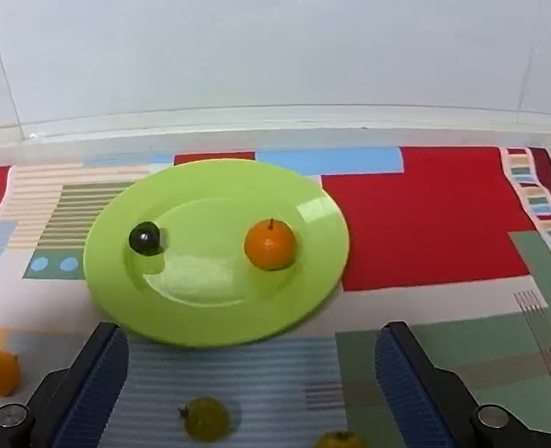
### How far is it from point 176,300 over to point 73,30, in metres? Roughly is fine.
0.29 metres

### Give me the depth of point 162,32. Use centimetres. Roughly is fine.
39 centimetres

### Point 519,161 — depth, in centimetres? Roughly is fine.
45 centimetres

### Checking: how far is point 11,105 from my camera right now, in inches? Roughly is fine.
17 inches

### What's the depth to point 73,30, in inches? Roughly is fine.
15 inches

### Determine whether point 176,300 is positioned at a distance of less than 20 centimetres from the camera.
no

